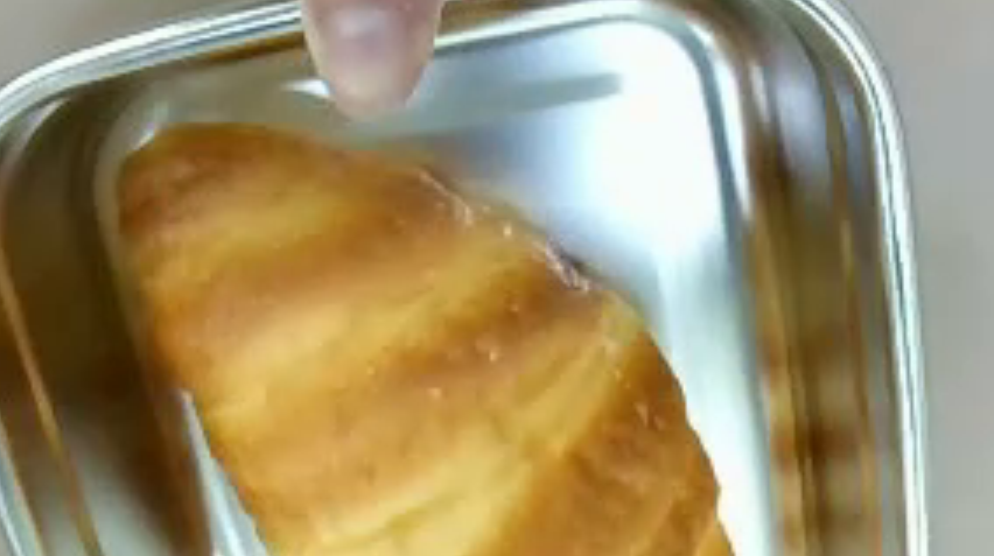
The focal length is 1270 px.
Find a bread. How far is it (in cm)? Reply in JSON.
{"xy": [456, 442], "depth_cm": 17.7}
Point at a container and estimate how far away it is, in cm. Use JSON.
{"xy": [680, 110], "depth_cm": 20.1}
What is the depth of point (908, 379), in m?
0.164
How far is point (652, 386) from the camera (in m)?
0.189
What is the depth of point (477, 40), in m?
0.195
